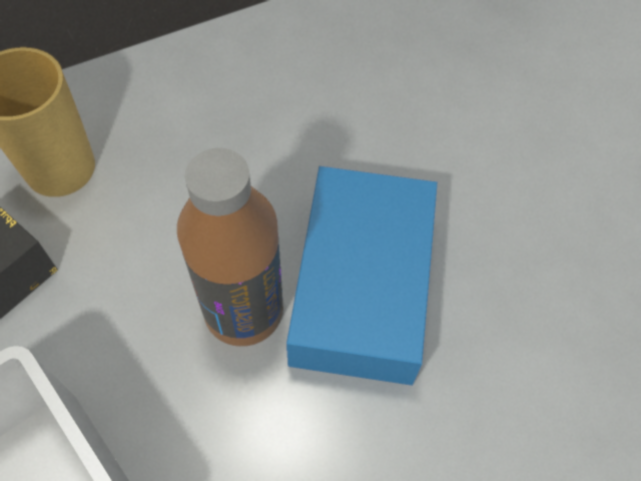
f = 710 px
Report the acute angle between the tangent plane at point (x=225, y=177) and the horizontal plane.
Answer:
approximately 0°
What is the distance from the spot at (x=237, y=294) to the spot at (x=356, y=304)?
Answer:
approximately 0.078 metres
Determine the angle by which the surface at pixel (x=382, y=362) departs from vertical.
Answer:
approximately 1°
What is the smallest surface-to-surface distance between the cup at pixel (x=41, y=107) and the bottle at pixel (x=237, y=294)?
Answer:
approximately 0.123 metres
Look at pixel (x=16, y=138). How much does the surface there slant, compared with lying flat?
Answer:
approximately 89°
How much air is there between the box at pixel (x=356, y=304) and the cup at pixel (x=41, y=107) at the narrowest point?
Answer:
approximately 0.164 metres
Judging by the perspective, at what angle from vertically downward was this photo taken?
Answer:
approximately 29°
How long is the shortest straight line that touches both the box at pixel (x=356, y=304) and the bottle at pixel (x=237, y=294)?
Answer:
approximately 0.009 metres
